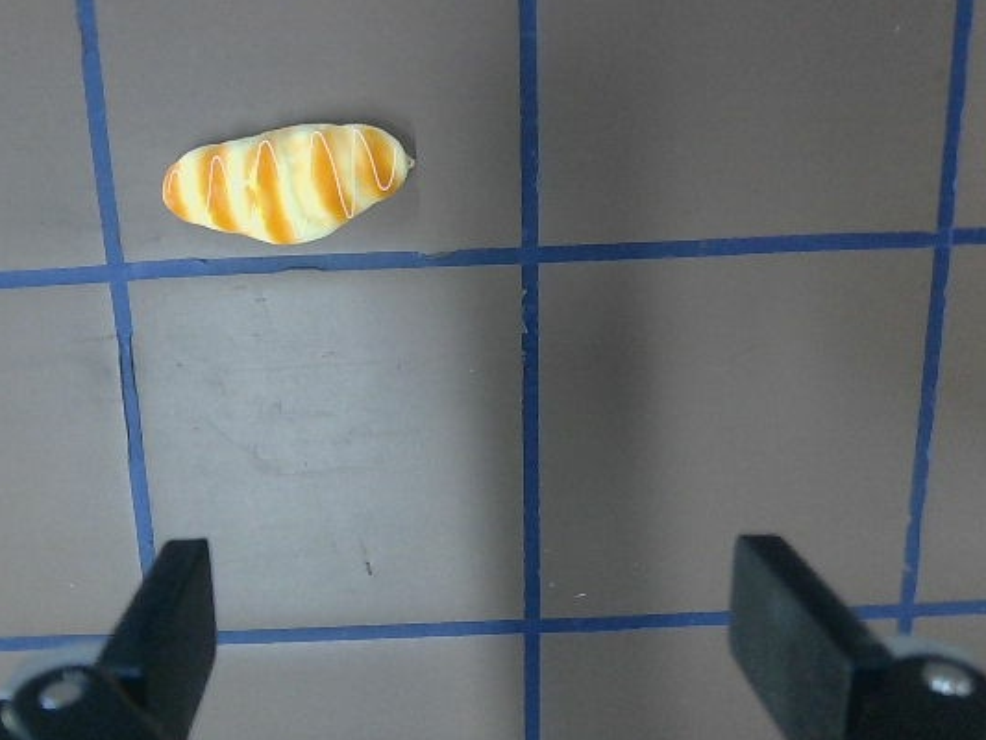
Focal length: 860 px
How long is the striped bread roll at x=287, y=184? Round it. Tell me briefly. The overall length of the striped bread roll at x=287, y=184 works out to 14 centimetres.
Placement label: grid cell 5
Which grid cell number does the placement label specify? The placement label specifies grid cell 5.
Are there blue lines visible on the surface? Yes, there are.
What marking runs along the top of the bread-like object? A thin white zigzag line
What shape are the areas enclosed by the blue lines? Roughly rectangular
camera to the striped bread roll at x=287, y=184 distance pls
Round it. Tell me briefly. In camera coordinates, the striped bread roll at x=287, y=184 has a depth of 46 centimetres.
